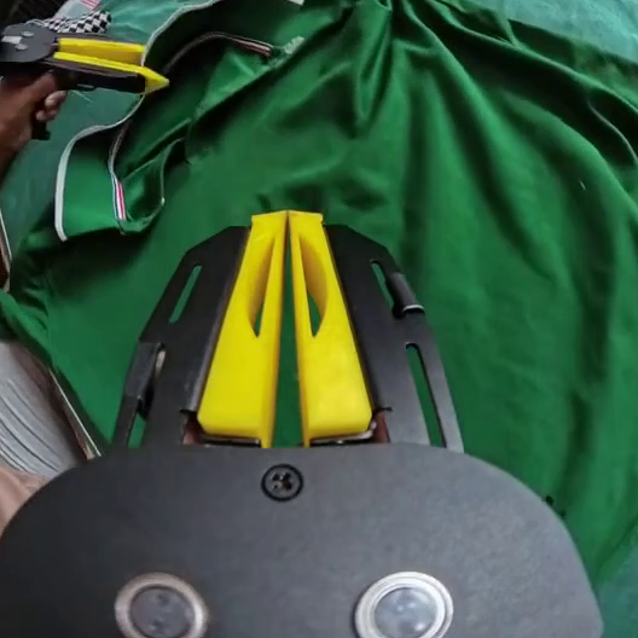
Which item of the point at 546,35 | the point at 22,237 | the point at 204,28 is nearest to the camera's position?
the point at 546,35

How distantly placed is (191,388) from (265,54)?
42.6cm

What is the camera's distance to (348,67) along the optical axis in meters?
0.289

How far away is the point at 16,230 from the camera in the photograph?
466 mm

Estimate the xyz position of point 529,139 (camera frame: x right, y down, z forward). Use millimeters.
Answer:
(188, -141, 235)

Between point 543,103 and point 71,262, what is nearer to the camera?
point 543,103

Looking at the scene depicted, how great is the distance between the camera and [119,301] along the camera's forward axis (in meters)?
0.351

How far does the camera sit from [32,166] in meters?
0.484

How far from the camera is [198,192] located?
332 mm

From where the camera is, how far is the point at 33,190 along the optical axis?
1.533ft

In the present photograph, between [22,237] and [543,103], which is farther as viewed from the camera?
[22,237]

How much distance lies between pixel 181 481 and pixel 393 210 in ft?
0.856

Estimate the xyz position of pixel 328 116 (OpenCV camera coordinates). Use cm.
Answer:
(1.2, -19.7, 29.5)

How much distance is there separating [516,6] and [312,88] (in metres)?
0.266

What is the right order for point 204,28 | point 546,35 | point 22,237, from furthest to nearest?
point 22,237, point 204,28, point 546,35

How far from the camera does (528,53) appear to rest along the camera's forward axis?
0.221 metres

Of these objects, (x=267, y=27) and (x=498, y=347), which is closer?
(x=498, y=347)

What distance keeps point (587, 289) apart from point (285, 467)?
269mm

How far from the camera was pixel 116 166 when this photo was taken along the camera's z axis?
1.217 ft

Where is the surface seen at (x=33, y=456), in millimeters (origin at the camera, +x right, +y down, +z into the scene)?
(-443, 258, 423)

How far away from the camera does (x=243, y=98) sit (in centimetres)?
33.1

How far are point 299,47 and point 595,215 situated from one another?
0.361 metres

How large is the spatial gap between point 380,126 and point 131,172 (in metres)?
0.314
